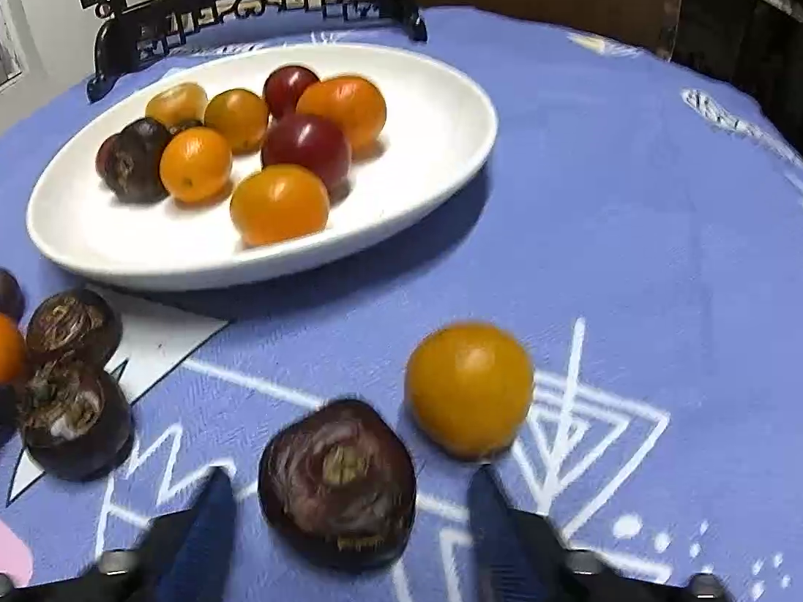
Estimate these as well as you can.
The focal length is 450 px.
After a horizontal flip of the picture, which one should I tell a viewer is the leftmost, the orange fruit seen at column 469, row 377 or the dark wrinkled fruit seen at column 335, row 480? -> the orange fruit
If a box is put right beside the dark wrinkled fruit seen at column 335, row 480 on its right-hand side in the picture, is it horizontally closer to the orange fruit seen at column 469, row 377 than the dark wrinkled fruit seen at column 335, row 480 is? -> yes
